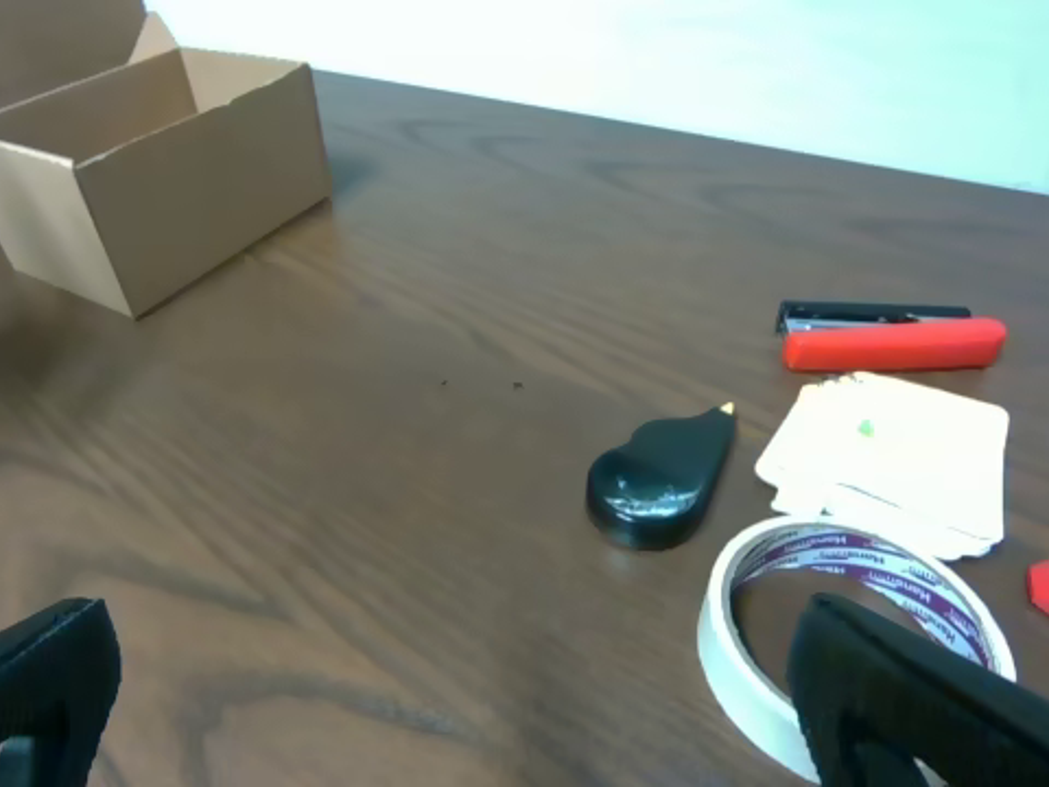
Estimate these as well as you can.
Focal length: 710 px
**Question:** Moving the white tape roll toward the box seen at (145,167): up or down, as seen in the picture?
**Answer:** Up

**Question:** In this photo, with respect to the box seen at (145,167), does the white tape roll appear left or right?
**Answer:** Right

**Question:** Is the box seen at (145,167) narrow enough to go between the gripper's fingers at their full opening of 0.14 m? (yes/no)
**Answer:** No

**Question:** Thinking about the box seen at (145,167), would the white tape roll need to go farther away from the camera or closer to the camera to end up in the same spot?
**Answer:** Farther

